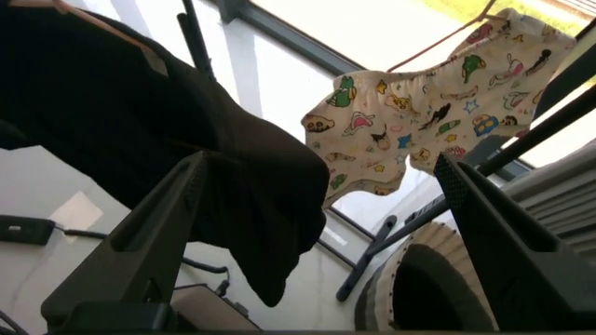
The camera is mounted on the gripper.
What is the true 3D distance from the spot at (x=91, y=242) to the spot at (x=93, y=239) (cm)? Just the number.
1.3
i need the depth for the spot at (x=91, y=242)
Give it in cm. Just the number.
128.6
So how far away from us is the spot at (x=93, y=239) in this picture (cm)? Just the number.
129.0
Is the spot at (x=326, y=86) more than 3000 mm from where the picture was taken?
No
